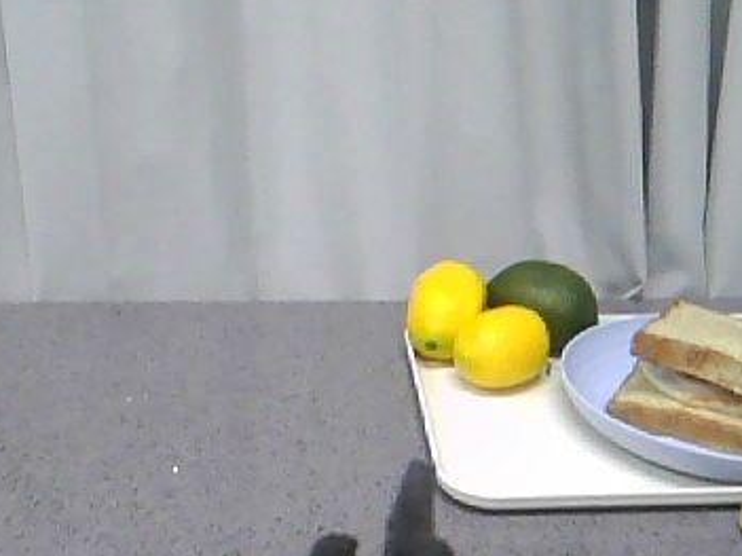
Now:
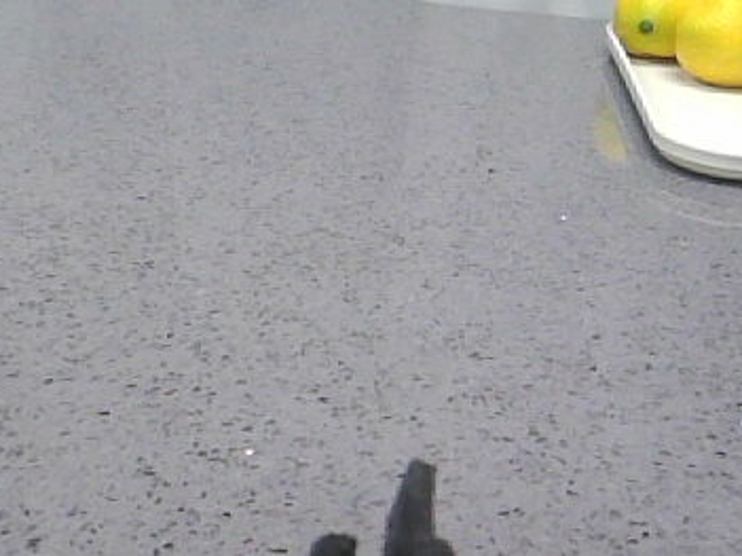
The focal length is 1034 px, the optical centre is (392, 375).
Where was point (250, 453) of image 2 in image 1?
out of view
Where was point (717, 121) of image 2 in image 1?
[488, 433]
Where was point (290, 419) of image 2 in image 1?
out of view
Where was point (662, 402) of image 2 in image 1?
out of view
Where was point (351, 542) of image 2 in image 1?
on the gripper
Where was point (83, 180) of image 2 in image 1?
out of view
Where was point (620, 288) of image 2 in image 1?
out of view
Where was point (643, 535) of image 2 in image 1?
out of view
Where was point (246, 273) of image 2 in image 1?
out of view
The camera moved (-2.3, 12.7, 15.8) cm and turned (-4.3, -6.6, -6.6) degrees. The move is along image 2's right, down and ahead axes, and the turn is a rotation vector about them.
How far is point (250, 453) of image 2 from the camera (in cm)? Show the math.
In image 1: out of view, so can't triangulate
Depth by eye ≈ 24.8 cm
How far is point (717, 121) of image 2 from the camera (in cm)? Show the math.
In image 1: (488, 433)
Lens distortion: small
Corrected for the turn = (488, 433) rotated by (4.3, 6.6, 6.6) degrees = (607, 374)
Disparity in y = 374 - 121 = 253 px
Pixels from centre = 374 - 375 = -1 px
Depth = (focal length * move down - pixels from centre * move ahead) / disparity = (1034 * 12.7 - (-1) * 15.8) / 253 = (13131.8 - (-15.8)) / 253 = 13147.6 / 253 = 52.0 cm
